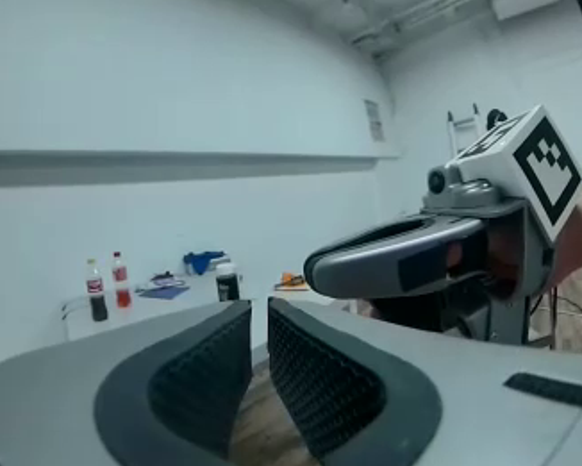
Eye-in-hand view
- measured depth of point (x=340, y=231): 2.802 meters
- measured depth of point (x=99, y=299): 0.912 meters
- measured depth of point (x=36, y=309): 1.034 meters
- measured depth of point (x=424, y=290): 0.138 meters
